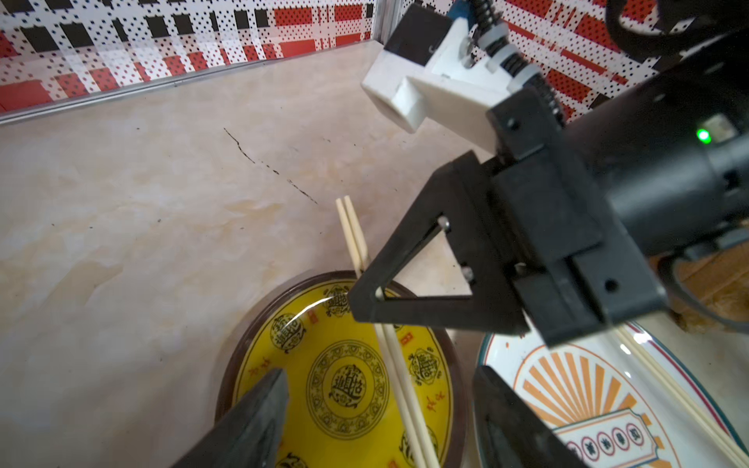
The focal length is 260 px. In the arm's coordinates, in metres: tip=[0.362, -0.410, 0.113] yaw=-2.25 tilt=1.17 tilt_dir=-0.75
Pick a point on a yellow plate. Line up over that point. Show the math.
Yellow plate: at (263, 352)
Where the gripper would land: (352, 416)
Offset right in the picture ≈ -0.061 m
Offset up in the picture ≈ 0.031 m
Picture right, in the arm's axes = (cos(yaw), sin(yaw)) = (cos(-2.25), sin(-2.25)) = (-0.628, -0.778)
Picture up, in the arm's axes = (-sin(yaw), cos(yaw)) = (0.778, -0.628)
Move = offset right * picture right + offset up * picture up = -0.061 * (-0.628, -0.778) + 0.031 * (0.778, -0.628) = (0.062, 0.028) m
Goal = tip + move = (0.362, -0.410) + (0.062, 0.028) = (0.424, -0.382) m
Distance to move = sqrt(0.062^2 + 0.028^2) = 0.068 m
Lined up before moving (within 0.02 m)? 0.068 >= 0.02, so no
